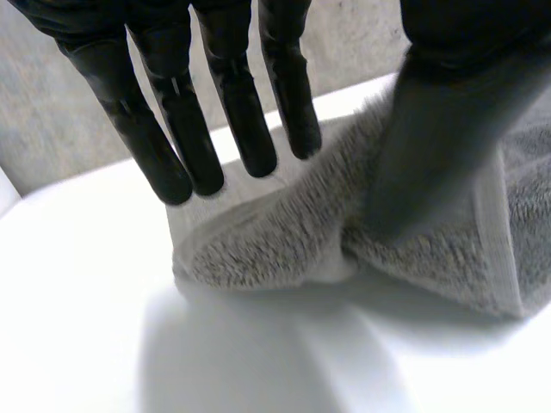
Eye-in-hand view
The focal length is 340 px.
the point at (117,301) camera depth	228 mm.
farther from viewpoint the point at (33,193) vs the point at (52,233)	The point at (33,193).
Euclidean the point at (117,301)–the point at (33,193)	481 mm.
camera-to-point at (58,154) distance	593 mm.
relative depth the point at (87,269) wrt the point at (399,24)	-414 mm.
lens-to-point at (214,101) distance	636 mm.
